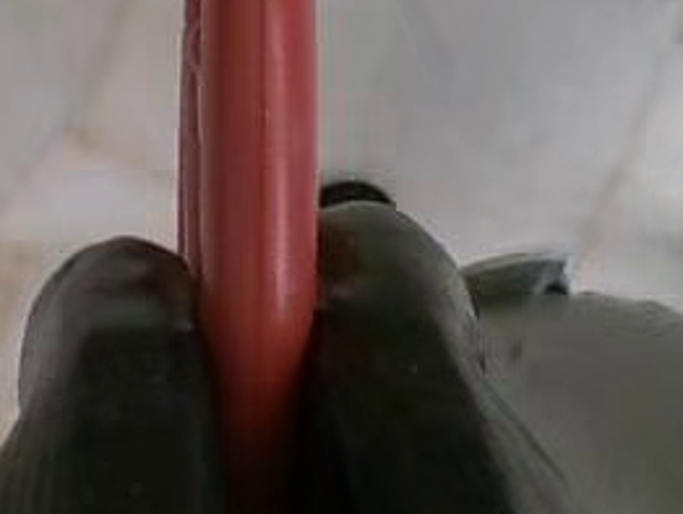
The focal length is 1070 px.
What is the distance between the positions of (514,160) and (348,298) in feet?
1.891

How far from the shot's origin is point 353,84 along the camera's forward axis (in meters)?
0.624

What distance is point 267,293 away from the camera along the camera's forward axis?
0.073 meters

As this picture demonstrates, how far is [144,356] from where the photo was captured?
0.228 ft

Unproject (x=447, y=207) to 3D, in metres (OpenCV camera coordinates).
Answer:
(0.061, -0.029, 0.639)

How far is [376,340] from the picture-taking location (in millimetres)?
71

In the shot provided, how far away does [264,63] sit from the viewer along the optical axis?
0.075 m

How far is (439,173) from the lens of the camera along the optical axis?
2.086ft

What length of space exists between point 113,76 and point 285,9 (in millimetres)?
564

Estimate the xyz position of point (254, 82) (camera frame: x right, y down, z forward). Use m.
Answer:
(-0.006, -0.012, 0.075)

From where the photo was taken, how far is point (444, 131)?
24.91 inches

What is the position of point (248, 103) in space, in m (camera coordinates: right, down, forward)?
(-0.007, -0.011, 0.075)

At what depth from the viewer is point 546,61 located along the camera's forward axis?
634 mm

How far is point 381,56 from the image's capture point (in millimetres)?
623
